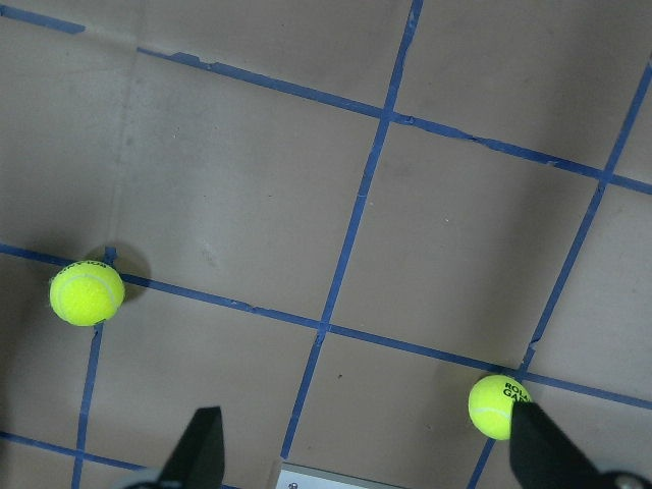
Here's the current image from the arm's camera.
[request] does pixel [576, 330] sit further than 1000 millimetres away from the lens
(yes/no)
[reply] no
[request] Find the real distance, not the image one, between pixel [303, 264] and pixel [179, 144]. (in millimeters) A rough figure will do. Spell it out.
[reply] one hundred seventy-nine millimetres
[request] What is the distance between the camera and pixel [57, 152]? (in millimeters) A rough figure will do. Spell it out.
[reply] four hundred eighty-three millimetres
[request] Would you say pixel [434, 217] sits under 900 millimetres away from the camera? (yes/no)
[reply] yes
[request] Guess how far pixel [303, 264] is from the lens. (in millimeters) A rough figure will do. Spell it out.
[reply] five hundred sixteen millimetres
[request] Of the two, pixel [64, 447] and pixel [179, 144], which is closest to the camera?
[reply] pixel [179, 144]
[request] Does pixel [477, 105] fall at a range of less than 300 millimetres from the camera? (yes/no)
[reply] no
